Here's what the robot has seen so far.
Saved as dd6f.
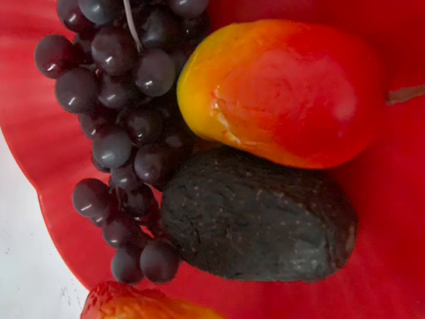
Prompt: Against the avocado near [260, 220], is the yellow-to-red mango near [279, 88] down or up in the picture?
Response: up

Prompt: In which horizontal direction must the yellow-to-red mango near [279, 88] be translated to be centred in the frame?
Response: left

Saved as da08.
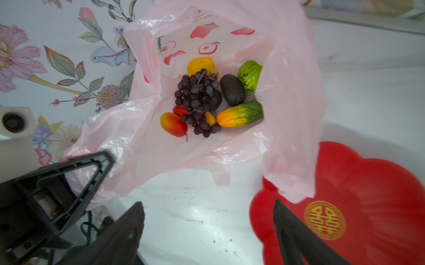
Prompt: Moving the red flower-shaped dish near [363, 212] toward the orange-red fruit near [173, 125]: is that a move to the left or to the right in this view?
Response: left

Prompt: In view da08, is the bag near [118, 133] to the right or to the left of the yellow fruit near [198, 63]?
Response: left

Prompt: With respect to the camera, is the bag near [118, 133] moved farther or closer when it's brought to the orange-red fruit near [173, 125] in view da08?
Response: farther

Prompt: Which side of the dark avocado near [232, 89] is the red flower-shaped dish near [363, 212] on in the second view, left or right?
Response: right

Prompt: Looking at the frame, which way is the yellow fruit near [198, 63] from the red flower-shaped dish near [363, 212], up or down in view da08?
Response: up

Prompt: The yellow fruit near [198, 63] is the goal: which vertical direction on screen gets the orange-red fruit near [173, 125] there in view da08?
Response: up

